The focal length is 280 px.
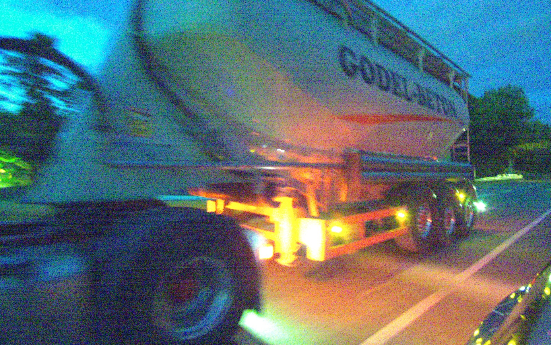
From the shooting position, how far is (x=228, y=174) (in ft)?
10.2

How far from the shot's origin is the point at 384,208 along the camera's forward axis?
16.1ft

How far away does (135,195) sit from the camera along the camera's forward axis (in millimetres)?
2599

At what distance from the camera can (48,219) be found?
300 centimetres

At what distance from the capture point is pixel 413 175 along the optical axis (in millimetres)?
4636

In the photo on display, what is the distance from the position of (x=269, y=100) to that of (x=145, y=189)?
4.83ft

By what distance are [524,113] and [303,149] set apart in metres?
57.0

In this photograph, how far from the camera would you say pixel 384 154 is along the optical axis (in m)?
4.55

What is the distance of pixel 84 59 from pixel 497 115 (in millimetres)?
46364

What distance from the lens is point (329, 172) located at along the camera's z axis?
150 inches

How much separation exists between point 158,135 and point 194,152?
0.42 m

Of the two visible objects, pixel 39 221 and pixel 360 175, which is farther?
pixel 360 175

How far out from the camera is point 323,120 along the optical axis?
333 cm

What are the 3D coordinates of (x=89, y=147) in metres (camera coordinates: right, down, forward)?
(-1.61, -0.19, 2.51)

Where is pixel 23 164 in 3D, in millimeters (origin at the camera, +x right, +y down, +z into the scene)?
(-2441, -45, 2807)

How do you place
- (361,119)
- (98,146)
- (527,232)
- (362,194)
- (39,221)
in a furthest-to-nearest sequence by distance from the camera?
(527,232)
(362,194)
(361,119)
(39,221)
(98,146)

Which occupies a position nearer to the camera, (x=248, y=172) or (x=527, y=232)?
(x=248, y=172)

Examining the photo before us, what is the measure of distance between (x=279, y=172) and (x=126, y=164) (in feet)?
5.46

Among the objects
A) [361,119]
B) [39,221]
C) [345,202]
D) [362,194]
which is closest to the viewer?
[39,221]

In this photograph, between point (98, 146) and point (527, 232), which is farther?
point (527, 232)

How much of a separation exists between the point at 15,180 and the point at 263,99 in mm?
2279

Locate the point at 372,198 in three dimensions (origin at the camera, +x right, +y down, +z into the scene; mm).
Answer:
(1721, 486, 4852)

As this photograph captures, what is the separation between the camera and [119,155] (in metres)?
2.71
